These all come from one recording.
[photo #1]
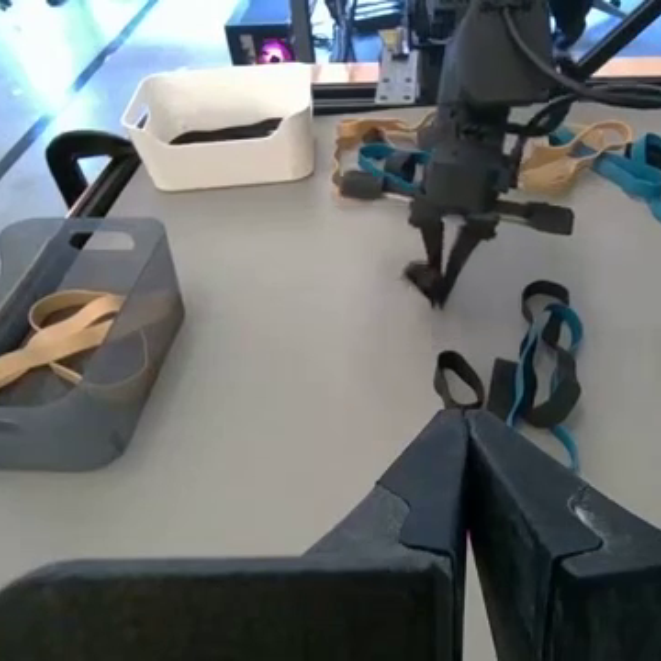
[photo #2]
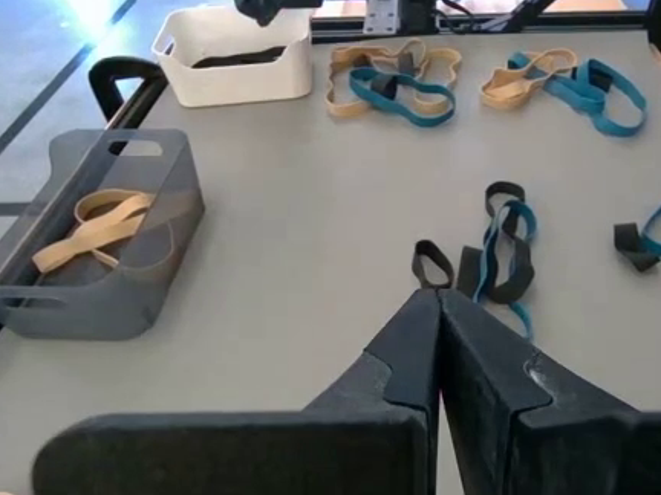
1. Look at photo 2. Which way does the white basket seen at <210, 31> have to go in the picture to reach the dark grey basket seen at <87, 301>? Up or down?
down
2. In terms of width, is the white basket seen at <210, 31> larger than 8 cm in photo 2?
yes
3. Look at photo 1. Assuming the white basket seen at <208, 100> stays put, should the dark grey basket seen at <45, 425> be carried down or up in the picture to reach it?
up
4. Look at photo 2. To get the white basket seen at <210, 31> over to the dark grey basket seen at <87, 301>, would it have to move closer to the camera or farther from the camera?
closer
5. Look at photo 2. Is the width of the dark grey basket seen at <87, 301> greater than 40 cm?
no
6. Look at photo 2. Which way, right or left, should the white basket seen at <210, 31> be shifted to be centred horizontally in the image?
right
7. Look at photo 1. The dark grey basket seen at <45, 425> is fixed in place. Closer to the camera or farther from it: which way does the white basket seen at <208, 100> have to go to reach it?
closer
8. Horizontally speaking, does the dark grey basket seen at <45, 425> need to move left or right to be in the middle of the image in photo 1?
right
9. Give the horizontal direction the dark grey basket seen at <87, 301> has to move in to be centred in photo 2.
right
